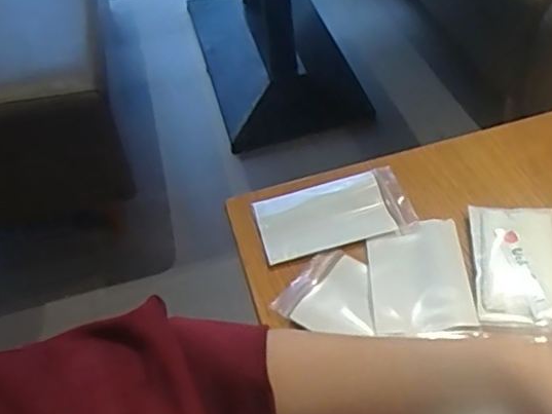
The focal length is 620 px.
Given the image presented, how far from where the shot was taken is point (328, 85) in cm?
176.0

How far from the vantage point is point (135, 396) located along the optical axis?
329 millimetres

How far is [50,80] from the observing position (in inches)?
49.77

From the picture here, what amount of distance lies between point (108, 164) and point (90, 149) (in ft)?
0.159

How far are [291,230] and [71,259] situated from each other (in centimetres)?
119.5

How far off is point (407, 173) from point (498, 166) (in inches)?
2.94

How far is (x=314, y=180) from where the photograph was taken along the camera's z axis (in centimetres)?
50.8

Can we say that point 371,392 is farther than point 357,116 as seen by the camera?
No

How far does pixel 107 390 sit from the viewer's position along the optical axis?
1.076 ft

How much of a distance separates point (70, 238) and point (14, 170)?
24.7cm

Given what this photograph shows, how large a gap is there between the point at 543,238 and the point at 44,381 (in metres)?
0.325

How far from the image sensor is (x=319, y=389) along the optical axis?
32.2 cm

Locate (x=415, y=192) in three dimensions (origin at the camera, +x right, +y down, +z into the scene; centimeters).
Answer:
(11.1, -1.1, 48.8)

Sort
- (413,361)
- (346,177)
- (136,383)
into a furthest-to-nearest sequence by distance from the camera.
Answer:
(346,177) → (136,383) → (413,361)

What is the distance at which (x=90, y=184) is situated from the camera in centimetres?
137.2

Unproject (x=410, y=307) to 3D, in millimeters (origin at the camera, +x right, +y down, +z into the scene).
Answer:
(92, 68, 417)

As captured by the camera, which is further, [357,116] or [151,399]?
[357,116]

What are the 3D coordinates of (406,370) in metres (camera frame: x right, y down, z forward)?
(0.065, 0.081, 0.304)

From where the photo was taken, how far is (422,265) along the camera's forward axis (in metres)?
0.429

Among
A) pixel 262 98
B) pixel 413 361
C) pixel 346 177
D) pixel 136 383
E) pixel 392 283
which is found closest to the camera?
pixel 413 361

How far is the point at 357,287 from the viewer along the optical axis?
1.423 feet

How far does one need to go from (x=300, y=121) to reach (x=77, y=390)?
1.545 meters

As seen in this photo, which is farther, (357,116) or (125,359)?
(357,116)
